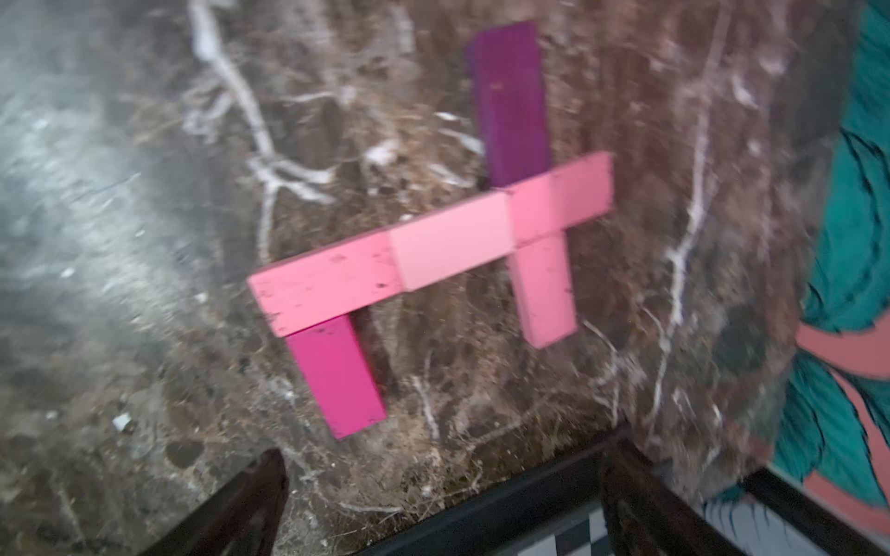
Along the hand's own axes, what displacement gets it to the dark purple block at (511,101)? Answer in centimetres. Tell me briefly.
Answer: Go 3.0 centimetres right, 9.4 centimetres up and 9.8 centimetres forward.
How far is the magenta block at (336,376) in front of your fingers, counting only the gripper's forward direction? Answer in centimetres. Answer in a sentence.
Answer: In the pointing direction, the distance still to close between the jaws and the magenta block at (336,376) is 5.7 centimetres.
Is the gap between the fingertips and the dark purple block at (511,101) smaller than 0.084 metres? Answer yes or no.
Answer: no
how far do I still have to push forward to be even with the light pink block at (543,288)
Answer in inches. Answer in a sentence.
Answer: The approach depth from the fingertips to the light pink block at (543,288) is about 3.7 inches.
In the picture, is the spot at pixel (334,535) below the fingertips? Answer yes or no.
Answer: Yes.
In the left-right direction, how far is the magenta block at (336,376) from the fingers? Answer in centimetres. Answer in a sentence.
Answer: The left/right displacement of the magenta block at (336,376) relative to the tool tip is 5.3 centimetres left.
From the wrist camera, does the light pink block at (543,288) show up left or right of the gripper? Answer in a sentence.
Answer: In this image, the light pink block at (543,288) sits on the gripper's right.
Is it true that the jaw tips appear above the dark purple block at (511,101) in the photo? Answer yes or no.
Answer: No.
